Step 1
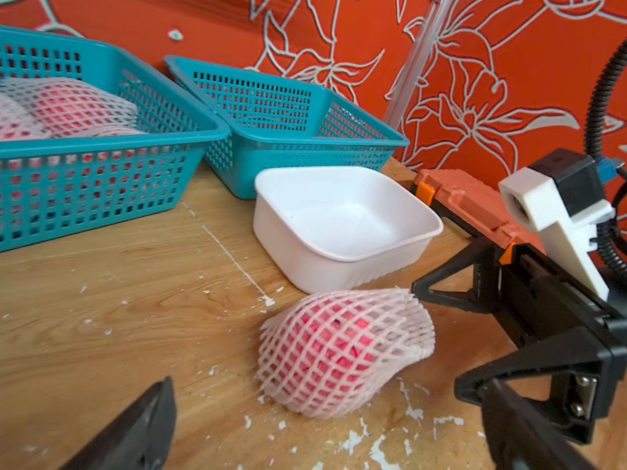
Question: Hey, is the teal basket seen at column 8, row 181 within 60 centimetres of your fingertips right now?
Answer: yes

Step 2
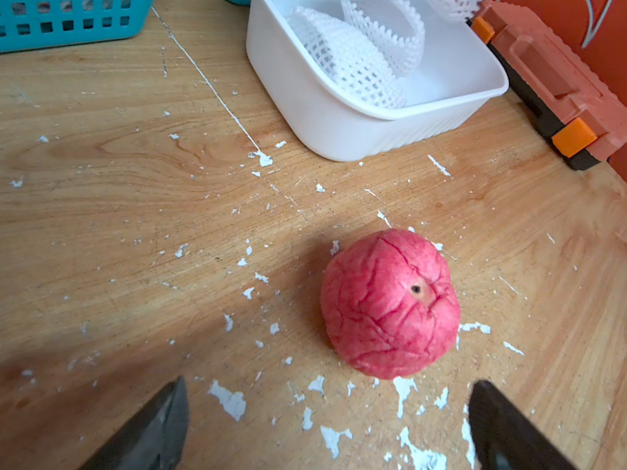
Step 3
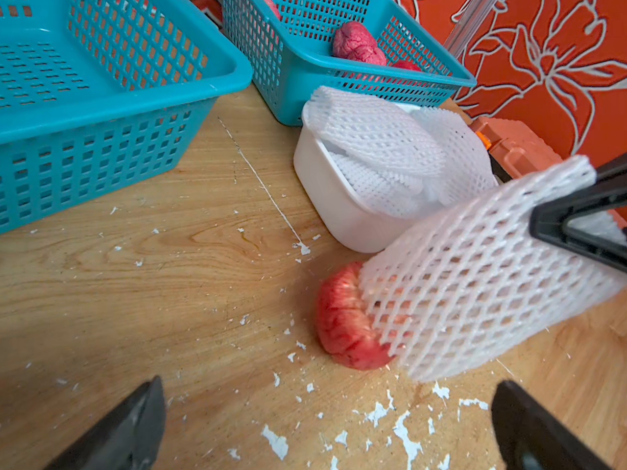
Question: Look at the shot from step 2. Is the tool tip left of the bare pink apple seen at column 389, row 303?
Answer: yes

